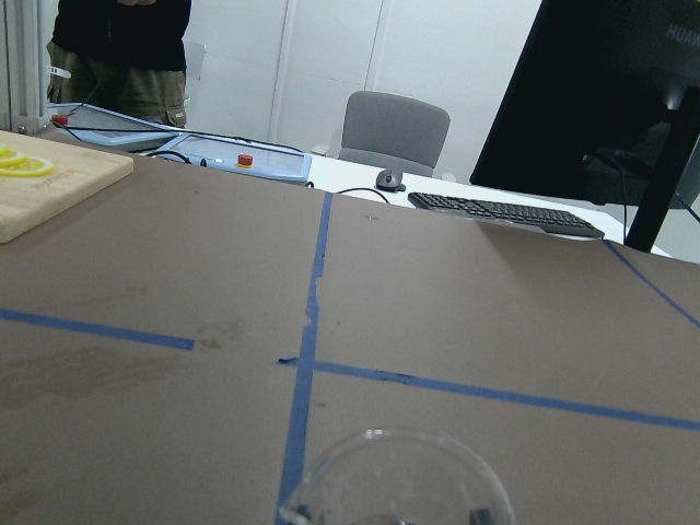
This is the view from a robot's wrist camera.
In three-dimensional space, how far apart are the keyboard @ <503, 214> and the spot at pixel <247, 444>? -> The distance is about 94.7 centimetres.
